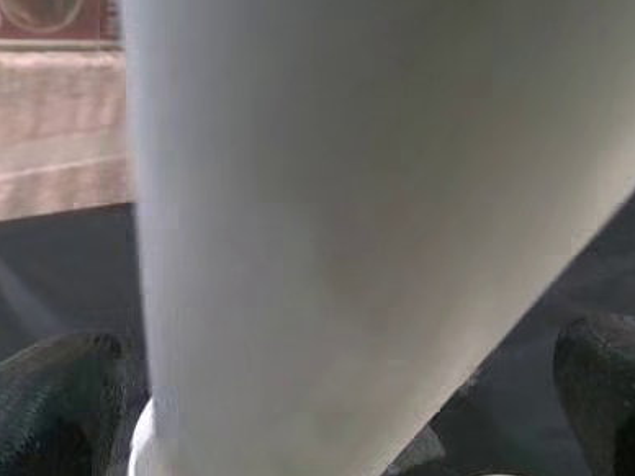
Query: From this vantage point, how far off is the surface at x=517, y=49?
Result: 0.057 meters
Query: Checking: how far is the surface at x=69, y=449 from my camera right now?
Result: 0.073 meters
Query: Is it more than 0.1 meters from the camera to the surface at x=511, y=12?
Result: No
